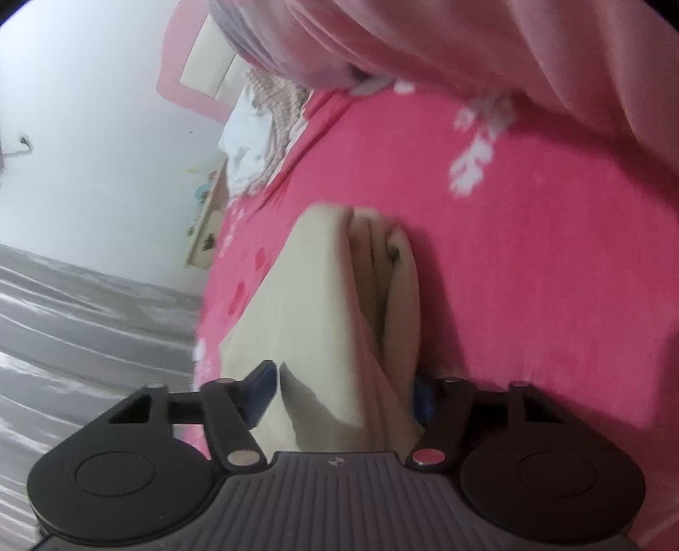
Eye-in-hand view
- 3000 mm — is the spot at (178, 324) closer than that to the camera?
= Yes.
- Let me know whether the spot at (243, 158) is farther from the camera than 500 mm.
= Yes.
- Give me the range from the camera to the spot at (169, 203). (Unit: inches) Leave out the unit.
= 63.5
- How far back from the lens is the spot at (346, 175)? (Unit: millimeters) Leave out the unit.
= 297
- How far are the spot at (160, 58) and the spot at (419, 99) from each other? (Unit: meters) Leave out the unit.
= 1.415
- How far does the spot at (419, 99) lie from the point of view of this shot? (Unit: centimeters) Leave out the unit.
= 22.0
